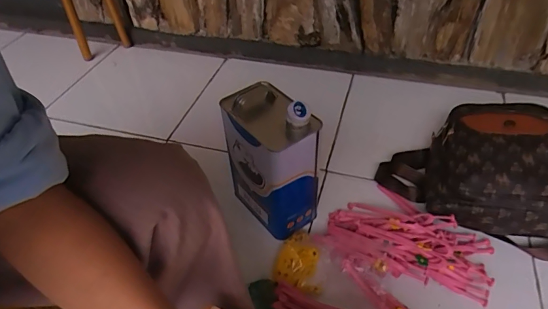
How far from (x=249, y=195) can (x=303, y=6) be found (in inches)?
21.34

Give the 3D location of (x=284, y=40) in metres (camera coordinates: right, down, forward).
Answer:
(0.030, -0.319, 1.079)

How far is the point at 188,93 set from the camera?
127.7cm

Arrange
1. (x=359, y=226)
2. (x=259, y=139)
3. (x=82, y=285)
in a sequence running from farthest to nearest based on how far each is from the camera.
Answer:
1. (x=359, y=226)
2. (x=259, y=139)
3. (x=82, y=285)

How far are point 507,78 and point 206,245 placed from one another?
0.932 metres

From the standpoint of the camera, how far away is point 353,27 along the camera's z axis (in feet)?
3.301

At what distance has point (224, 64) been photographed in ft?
3.828

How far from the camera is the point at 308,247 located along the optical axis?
2.272ft

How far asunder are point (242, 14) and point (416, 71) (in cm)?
49.2

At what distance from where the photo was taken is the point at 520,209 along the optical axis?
0.628 meters

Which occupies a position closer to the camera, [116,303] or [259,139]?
[116,303]

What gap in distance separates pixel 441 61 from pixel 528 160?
0.427 metres

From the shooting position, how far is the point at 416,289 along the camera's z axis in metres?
0.664

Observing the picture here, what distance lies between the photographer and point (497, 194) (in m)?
0.635

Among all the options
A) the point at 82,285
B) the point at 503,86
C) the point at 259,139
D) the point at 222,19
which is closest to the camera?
the point at 82,285

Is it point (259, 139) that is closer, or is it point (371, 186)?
point (259, 139)

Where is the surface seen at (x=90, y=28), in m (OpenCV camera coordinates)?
(-0.568, -0.390, 1.193)

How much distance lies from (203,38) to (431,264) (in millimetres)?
867

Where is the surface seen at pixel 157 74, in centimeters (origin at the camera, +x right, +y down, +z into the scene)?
(-38.8, -26.5, 128.7)

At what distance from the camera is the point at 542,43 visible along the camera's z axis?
0.896m

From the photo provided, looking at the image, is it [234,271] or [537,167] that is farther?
[537,167]

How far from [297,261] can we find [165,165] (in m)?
0.386

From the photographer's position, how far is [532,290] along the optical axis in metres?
0.622
